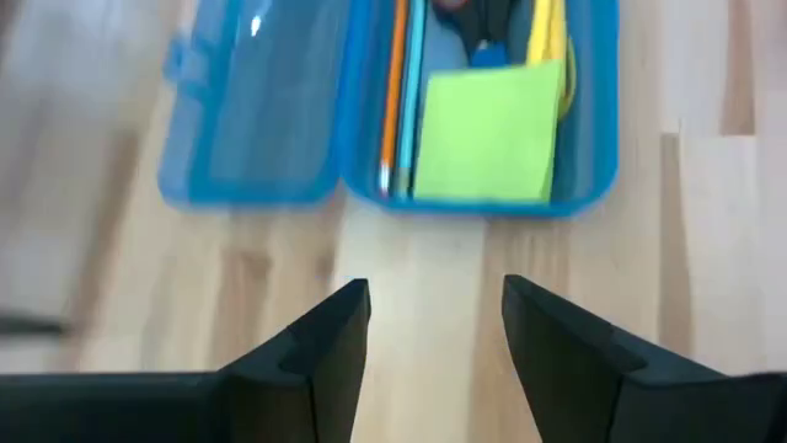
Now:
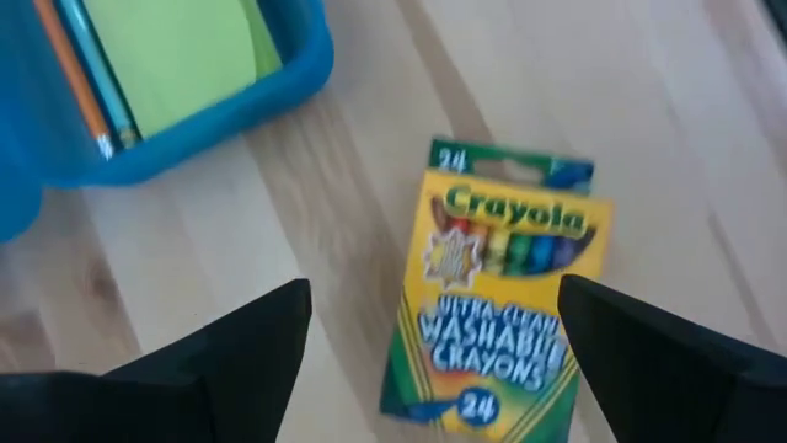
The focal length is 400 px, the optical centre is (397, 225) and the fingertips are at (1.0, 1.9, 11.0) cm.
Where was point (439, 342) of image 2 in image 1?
out of view
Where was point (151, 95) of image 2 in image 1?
[439, 163]
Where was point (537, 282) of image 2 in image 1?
out of view
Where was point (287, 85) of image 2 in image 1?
[543, 212]
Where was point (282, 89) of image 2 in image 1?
[537, 212]
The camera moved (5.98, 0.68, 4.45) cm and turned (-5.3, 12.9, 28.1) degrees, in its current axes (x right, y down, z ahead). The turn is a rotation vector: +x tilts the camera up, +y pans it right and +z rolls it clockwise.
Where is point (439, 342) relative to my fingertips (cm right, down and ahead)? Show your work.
Match in image 1: out of view, so can't triangulate
Depth ≈ 14.2 cm
Right of the camera = (x − centre x) × depth / focal length = (439 − 397) × 14.2 / 400 = 1.5 cm
Down from the camera = (y − centre y) × depth / focal length = (342 − 225) × 14.2 / 400 = 4.2 cm
From the fingertips = (right, down, depth) − fingertips = (1.5, 4.2, 14.2) − (1.0, 1.9, 11.0) = (0.5, 2.3, 3.2) cm
Between the fingers? no
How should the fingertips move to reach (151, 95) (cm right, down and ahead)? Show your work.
Match in image 1: (439, 163)
Lens distortion: small
Without the rotation = (439, 163) rotated by (5.3, -12.9, -28.1) degrees = (308, 134)
Disparity in x = 308 − 151 = 157 px
Pixels from centre = 308 − 397 = -89 px
Depth = (focal length × move right − pixels from centre × move ahead) / disparity = (400 × 5.98 − (-89) × 4.45) / 157 = (2392 − (-396.05)) / 157 = 2788.05 / 157 = 17.8 cm
Right of the camera ≈ -11.1 cm
Down from the camera ≈ -5.9 cm
From the fingertips = (right, down, depth) − fingertips = (-11.1, -5.9, 17.8) − (1.0, 1.9, 11.0) = (-12.1, -7.8, 6.8) cm
Between the fingers? no
